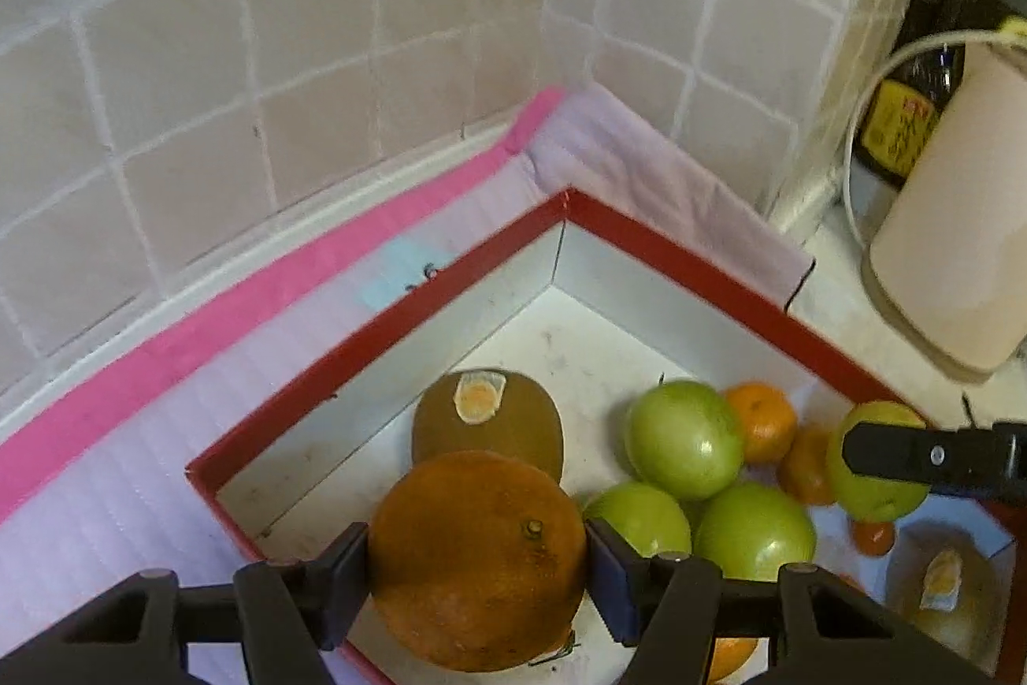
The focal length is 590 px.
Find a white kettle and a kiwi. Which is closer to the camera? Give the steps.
White kettle: at (931, 269), depth: about 33.4 cm
Kiwi: at (498, 411), depth: about 21.4 cm
Compare the depths: 21.4 < 33.4
Answer: kiwi
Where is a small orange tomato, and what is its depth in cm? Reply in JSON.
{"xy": [874, 539], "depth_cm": 23.1}
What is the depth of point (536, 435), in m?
0.217
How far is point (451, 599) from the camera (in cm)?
11.6
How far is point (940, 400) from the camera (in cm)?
29.6
